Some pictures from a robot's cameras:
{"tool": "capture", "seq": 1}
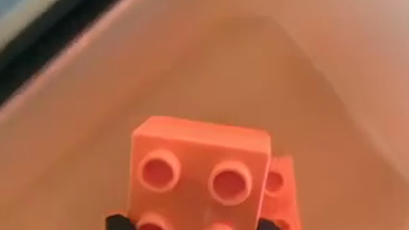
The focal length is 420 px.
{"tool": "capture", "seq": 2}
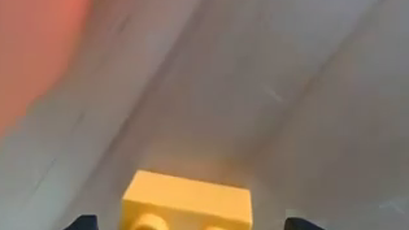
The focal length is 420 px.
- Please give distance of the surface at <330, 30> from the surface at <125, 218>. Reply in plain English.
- Straight-line distance, the surface at <330, 30> to the surface at <125, 218>: 2.6 in.
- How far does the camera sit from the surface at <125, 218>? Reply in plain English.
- The distance between the camera and the surface at <125, 218> comes out to 3.9 in.
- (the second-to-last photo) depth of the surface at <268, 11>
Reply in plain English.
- The surface at <268, 11> lies at roughly 6.5 in from the camera.
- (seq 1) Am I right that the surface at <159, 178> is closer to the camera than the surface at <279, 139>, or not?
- Yes
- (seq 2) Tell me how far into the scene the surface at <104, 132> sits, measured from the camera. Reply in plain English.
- Relative to the camera, the surface at <104, 132> sits at a depth of 4.6 in.
